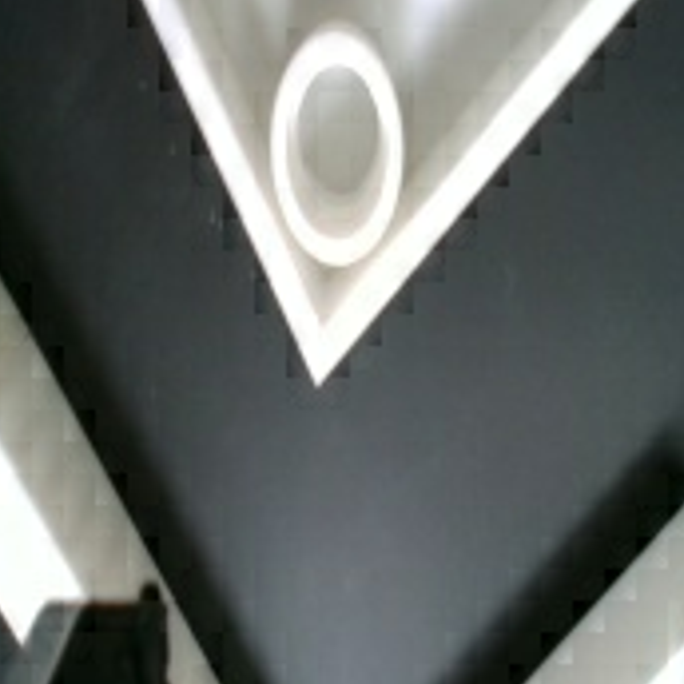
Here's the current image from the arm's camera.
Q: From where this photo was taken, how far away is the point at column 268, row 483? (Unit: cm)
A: 19.9 centimeters
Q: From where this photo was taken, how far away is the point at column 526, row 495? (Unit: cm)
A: 19.8 centimeters
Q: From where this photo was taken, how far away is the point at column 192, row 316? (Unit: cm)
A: 19.0 centimeters
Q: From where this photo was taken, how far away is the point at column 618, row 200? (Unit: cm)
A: 18.1 centimeters
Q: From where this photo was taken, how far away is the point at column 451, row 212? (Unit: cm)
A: 15.2 centimeters
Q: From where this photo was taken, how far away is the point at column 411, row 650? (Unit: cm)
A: 20.9 centimeters
